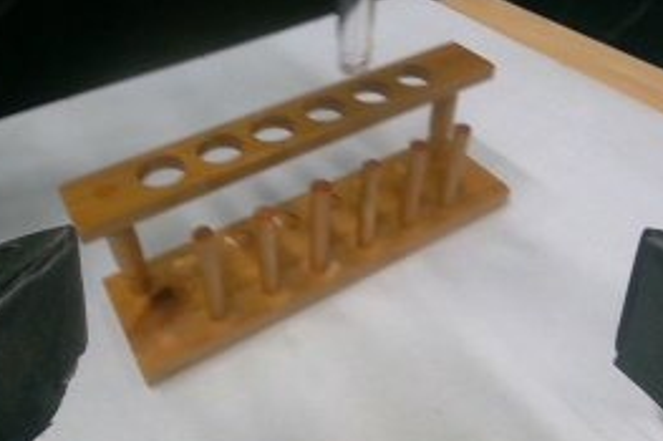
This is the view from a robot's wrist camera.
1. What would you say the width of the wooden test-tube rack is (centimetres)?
10.2
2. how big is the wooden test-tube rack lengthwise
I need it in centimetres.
22.8
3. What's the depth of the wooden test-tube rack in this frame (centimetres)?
28.7
